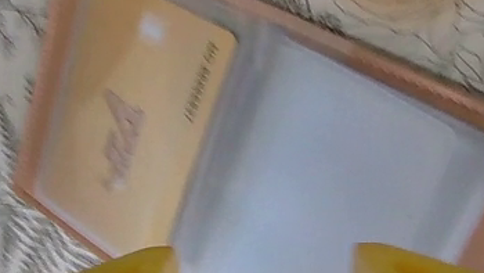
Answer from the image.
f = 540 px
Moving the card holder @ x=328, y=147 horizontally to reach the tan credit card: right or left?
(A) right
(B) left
(B) left
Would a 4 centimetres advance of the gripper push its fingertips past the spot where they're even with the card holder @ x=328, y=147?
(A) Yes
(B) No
(B) No
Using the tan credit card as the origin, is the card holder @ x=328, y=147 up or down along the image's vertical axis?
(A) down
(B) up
(A) down
